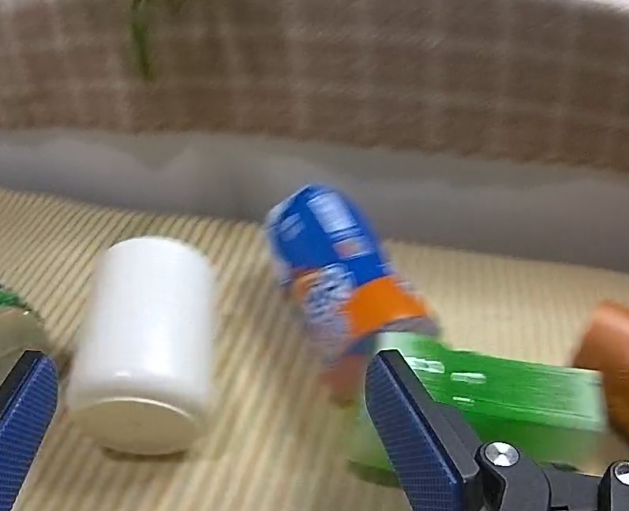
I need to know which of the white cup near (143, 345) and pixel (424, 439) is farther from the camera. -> The white cup near (143, 345).
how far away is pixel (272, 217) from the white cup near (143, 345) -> 126mm.
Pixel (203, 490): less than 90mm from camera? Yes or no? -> No.
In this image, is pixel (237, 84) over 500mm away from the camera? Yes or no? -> No.
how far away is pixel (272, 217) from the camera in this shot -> 299mm.
